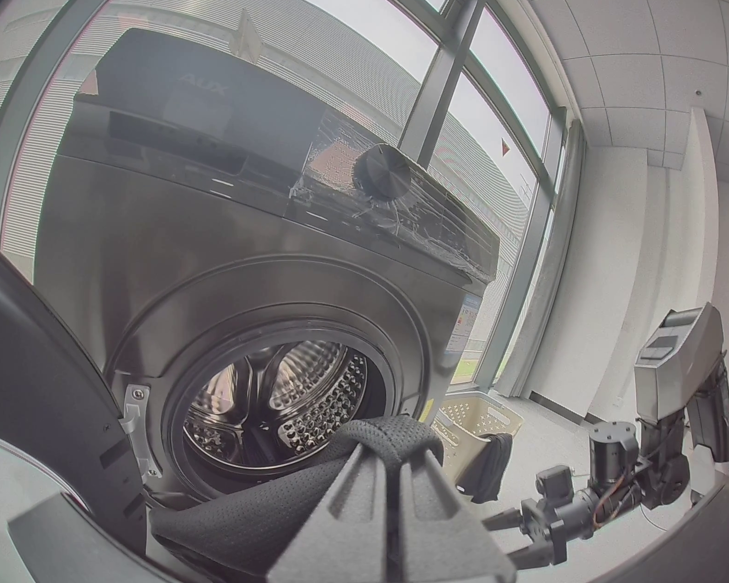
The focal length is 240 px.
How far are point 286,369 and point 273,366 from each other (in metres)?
0.046

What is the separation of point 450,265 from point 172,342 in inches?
13.48

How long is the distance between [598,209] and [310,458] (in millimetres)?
2757

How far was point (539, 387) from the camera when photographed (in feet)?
5.905

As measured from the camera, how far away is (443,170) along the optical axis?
1.082 m

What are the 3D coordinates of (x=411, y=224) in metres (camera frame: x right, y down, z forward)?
(0.053, -0.078, 0.270)

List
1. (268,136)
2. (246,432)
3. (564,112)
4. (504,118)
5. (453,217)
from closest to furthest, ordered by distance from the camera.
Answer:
(268,136)
(453,217)
(246,432)
(504,118)
(564,112)

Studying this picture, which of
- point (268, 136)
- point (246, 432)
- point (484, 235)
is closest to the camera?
point (268, 136)

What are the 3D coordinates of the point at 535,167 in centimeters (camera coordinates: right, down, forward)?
(138.1, -105.8, 156.3)

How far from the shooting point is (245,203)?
183 millimetres

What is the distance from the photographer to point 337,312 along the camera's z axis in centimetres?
26.8

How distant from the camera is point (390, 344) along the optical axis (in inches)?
12.82

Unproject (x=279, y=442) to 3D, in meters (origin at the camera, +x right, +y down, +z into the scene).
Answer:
(-0.212, 0.359, 0.500)

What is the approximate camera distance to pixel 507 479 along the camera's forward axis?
31.31 inches

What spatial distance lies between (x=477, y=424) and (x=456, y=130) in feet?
4.735

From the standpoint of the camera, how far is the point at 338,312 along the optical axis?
0.883 feet

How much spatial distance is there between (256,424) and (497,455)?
0.685 metres

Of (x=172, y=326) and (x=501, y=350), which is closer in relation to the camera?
(x=172, y=326)

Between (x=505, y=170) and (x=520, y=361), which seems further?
(x=520, y=361)

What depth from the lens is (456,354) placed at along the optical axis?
0.414m

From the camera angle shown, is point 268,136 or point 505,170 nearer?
point 268,136

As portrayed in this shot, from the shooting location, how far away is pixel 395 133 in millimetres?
942

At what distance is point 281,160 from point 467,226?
275mm
